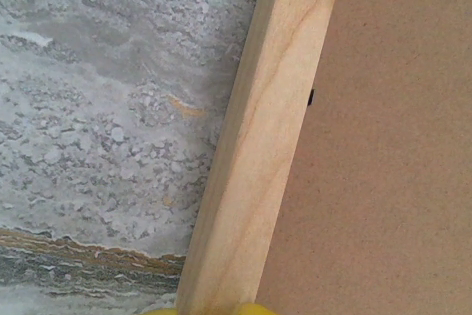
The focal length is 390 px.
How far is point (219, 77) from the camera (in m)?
0.103
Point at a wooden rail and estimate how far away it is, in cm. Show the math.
Pixel: (268, 162)
Edges: (211, 169), (285, 187)
Size in pixels = √((285 − 211)² + (187 − 169)²) = 76 px
True size ≈ 1.9 cm
Depth = focal length × true size / size in pixels = 390 × 1.9 / 76 = 9.8 cm
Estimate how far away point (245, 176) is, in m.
0.092
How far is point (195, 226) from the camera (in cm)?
10.0
